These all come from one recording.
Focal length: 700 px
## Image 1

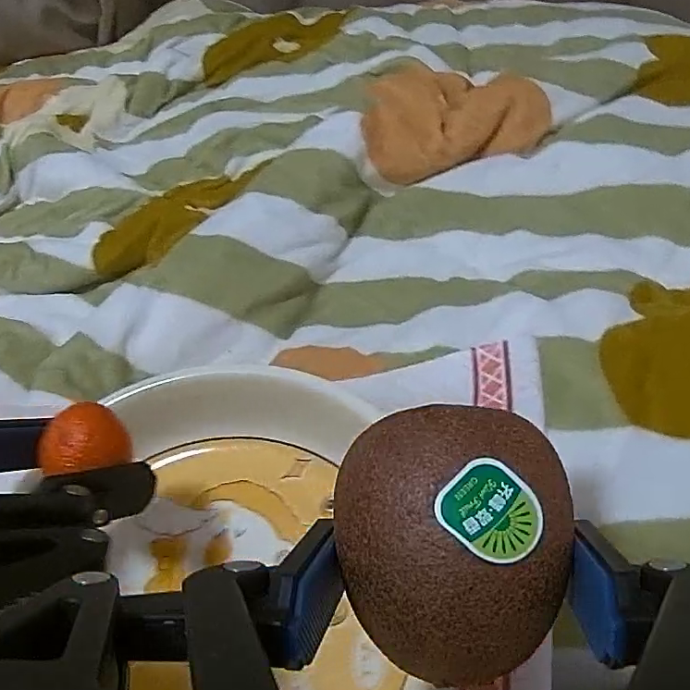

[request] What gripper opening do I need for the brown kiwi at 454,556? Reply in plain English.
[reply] The physical width of the brown kiwi at 454,556 comes out to 4.4 centimeters.
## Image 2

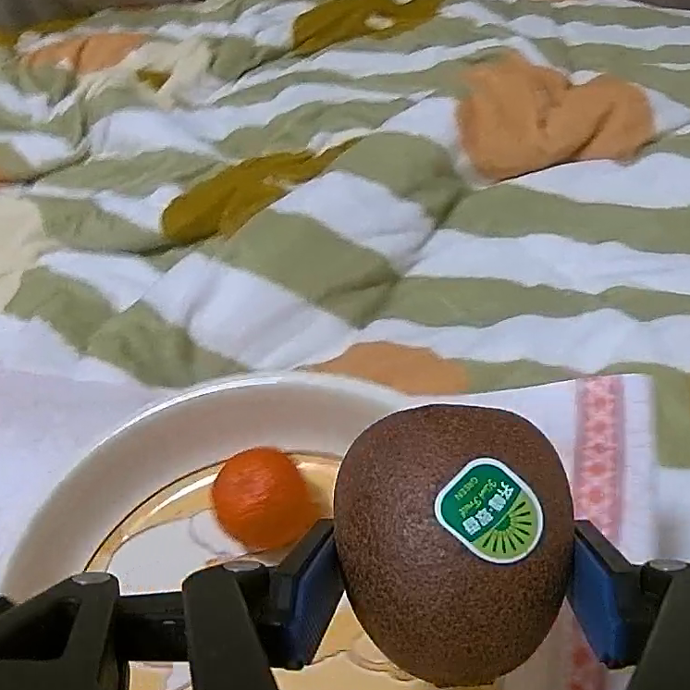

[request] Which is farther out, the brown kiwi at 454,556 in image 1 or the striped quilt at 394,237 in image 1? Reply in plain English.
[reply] Of the pair the brown kiwi at 454,556 in image 1 and the striped quilt at 394,237 in image 1, the one farther out is the striped quilt.
